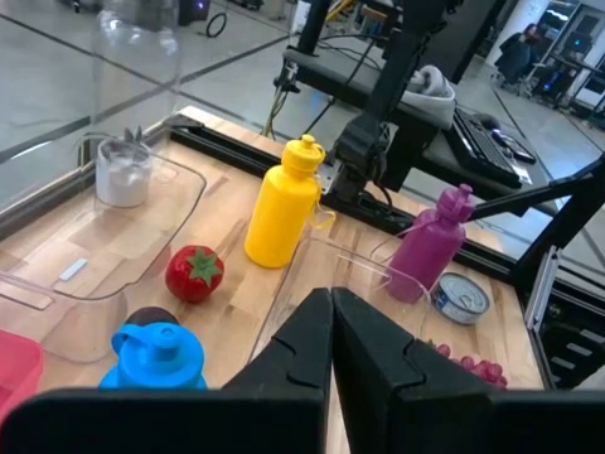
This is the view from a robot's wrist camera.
1. Viewing this photo upside down, on which side of the blue bottle near (158, 348) does the cap near (304, 153) appear: left or right?
left
2. Which direction should the blue bottle near (158, 348) be nudged, left or right, to bring it sideways toward the cap near (304, 153) in the picture?
right
3. Is it correct to say that the blue bottle near (158, 348) sits farther from the camera than the cap near (304, 153)?
no
